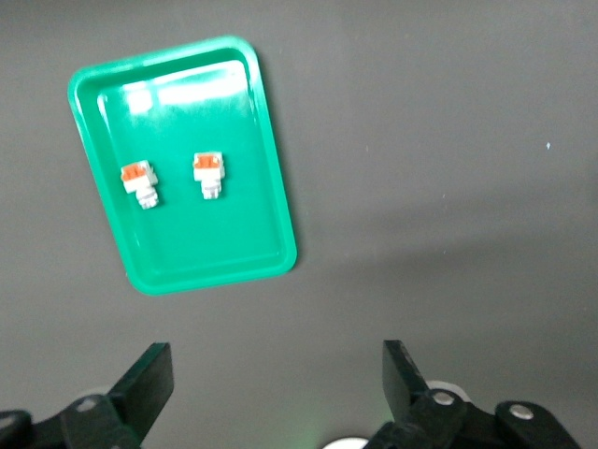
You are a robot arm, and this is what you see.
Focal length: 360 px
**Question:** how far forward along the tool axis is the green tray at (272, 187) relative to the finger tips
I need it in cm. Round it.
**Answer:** 35

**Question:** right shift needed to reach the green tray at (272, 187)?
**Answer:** no

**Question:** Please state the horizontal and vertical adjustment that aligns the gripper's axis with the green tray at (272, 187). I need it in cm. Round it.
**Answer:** 3 left; 9 up

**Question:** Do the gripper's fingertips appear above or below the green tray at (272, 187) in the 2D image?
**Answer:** below

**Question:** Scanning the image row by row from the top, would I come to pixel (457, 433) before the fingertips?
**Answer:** no

